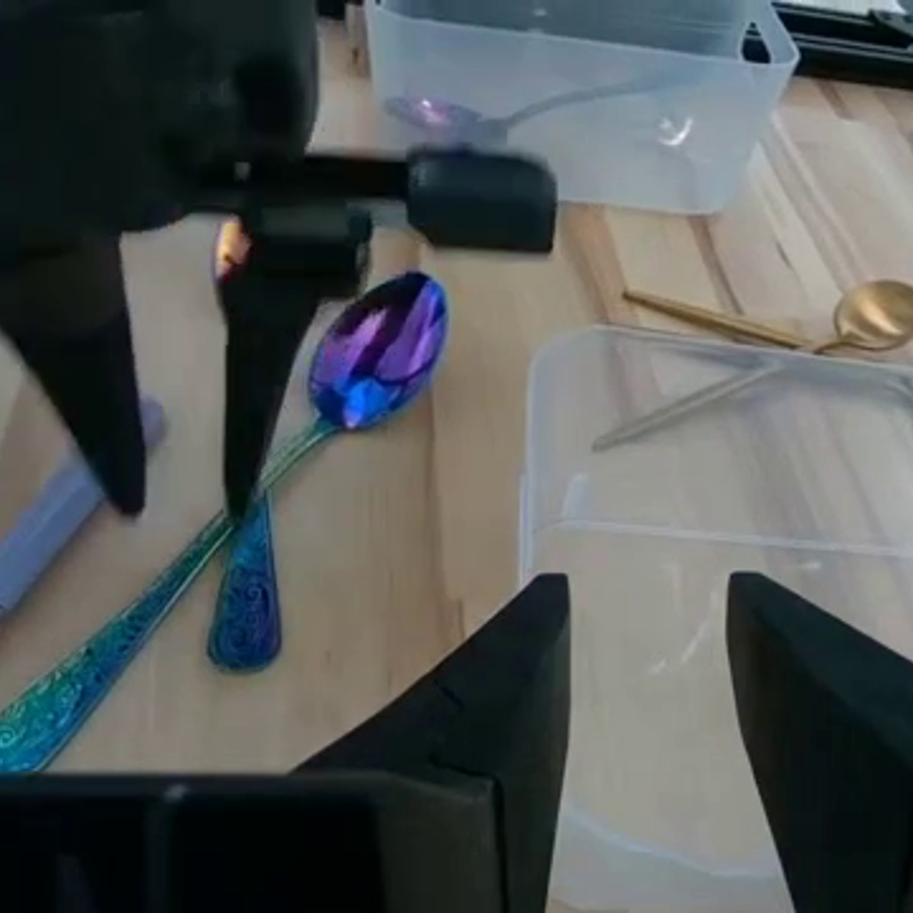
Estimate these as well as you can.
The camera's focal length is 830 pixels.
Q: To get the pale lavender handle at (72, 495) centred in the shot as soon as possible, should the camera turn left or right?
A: Left.
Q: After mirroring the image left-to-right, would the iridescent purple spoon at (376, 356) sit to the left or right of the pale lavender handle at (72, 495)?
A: Left.
